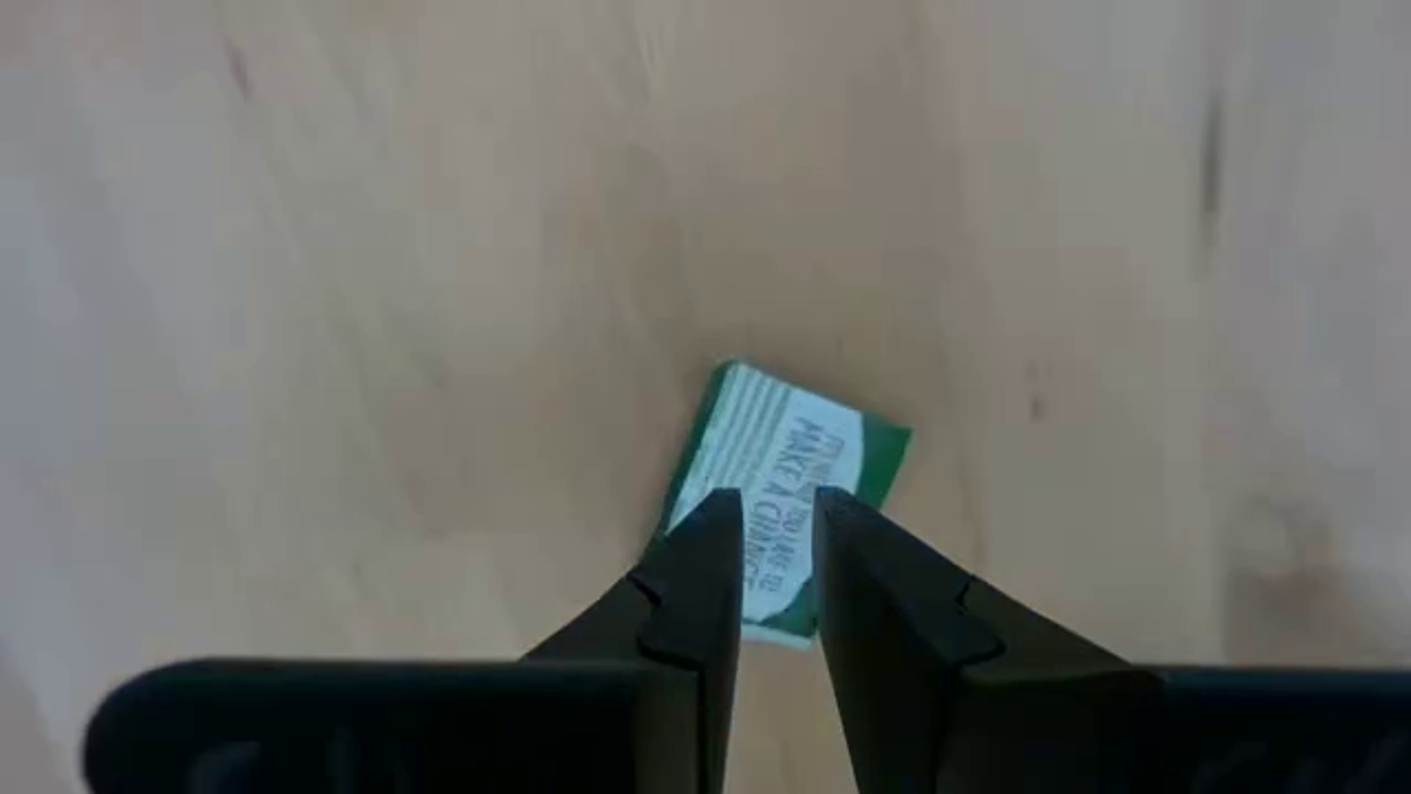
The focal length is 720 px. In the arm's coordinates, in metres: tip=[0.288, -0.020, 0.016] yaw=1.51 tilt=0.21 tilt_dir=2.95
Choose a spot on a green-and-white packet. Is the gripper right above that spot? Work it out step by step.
Green-and-white packet: at (777, 490)
Where the gripper would land: (768, 501)
Error right in the picture ≈ 0.002 m
Error up in the picture ≈ 0.001 m
Picture right, in the arm's axes = (cos(yaw), sin(yaw)) = (cos(1.51), sin(1.51)) = (0.061, 0.998)
Picture up, in the arm's axes = (-sin(yaw), cos(yaw)) = (-0.998, 0.061)
Move = error right * picture right + error up * picture up = 0.002 * (0.061, 0.998) + 0.001 * (-0.998, 0.061) = (-0.001, 0.002) m
New position = tip + move = (0.288, -0.020) + (-0.001, 0.002) = (0.287, -0.018) m
Distance to move = sqrt((-0.001)^2 + 0.002^2) = 0.002 m
Lined up (within 0.02 m)? 0.002 < 0.02, so yes
